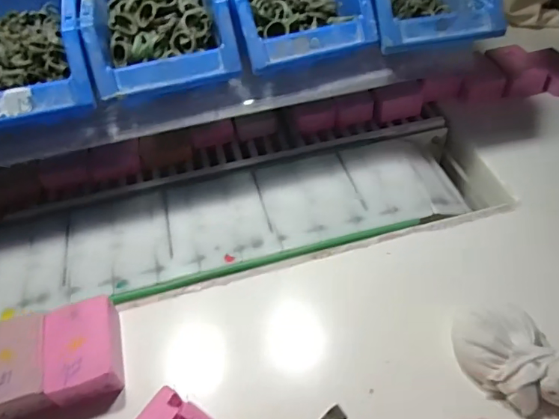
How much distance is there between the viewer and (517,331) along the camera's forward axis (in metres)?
0.370

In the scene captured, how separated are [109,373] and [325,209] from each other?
236mm

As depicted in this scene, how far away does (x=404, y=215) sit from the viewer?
46.7 centimetres

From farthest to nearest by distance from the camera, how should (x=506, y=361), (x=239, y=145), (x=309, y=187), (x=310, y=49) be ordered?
(x=239, y=145)
(x=309, y=187)
(x=310, y=49)
(x=506, y=361)

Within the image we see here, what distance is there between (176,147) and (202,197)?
0.247 feet

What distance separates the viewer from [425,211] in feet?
1.540

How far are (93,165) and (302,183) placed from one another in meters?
0.232

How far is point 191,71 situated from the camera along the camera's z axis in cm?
41.3

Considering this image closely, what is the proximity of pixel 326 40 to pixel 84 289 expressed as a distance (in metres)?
0.313

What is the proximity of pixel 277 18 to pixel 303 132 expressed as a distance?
5.75 inches

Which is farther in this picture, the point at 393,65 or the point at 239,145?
the point at 239,145

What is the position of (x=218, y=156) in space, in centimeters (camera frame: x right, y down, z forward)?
(-7.0, -6.2, 54.7)

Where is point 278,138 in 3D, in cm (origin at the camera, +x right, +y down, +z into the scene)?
(-0.1, -8.5, 55.7)

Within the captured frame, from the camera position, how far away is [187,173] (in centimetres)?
52.6

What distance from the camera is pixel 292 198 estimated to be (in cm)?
49.0

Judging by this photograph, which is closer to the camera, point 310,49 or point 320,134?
point 310,49

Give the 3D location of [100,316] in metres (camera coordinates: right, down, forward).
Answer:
(-0.141, 0.083, 0.391)

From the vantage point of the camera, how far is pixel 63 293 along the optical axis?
433 mm

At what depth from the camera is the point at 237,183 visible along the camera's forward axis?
51.1cm

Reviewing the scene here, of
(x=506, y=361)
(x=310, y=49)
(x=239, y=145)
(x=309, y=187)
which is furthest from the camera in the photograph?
(x=239, y=145)

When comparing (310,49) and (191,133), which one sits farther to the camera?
(191,133)

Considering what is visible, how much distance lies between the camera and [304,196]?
0.492m

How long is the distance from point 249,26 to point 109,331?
0.276 m
